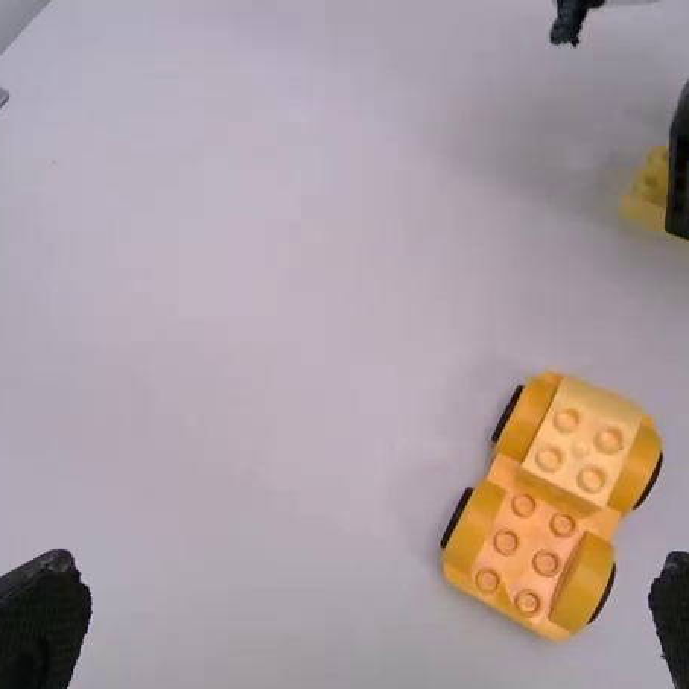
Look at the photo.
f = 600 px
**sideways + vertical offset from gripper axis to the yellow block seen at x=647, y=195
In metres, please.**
right: 0.135 m; up: 0.024 m

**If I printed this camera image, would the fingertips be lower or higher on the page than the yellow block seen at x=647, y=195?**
lower

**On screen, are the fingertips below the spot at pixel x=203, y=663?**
no

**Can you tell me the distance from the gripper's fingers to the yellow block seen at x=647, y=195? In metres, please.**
0.258 m

